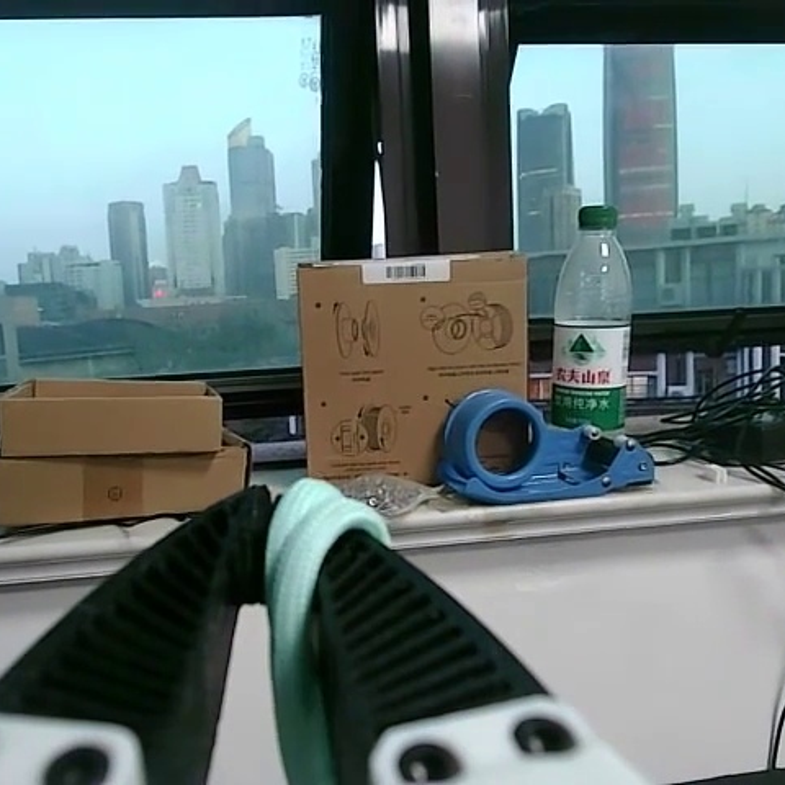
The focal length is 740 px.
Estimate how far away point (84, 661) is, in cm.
9.0
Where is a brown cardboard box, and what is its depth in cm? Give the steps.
Pixel: (404, 336)
Opposite edges: (302, 375), (526, 364)
Size in the image = sqrt((526 - 302)**2 + (375 - 364)**2) = 224 px
Real size ~ 13.1 cm
Depth = focal length * real size / size in the image = 740 * 13.1 / 224 = 43.3 cm
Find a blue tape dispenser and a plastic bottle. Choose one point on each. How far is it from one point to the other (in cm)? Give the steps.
Blue tape dispenser: at (576, 462), depth ~ 42.5 cm
Plastic bottle: at (594, 287), depth ~ 44.3 cm
Difference in the image plane ~ 10.4 cm
Depth difference = 44.3 - 42.5 = 1.8 cm
Distance = sqrt(difference in the image plane**2 + depth difference**2) = sqrt(10.4**2 + 1.8**2) = 10.6 cm
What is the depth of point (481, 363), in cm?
43.4
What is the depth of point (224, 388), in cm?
57.9
